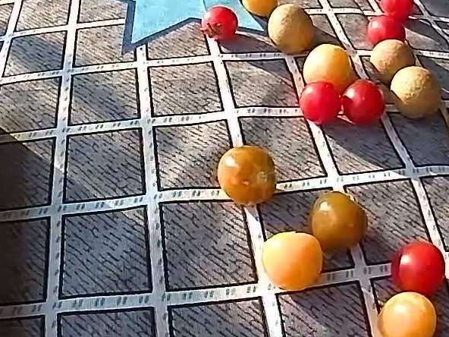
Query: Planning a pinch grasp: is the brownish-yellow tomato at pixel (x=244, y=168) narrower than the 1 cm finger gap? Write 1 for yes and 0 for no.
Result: 0
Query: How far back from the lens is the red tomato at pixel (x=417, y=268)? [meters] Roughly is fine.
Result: 0.15 m.
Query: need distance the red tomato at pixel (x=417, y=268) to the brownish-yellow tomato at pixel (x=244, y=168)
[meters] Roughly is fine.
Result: 0.08 m.
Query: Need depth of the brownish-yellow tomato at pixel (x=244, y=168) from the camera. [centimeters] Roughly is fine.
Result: 17 cm.
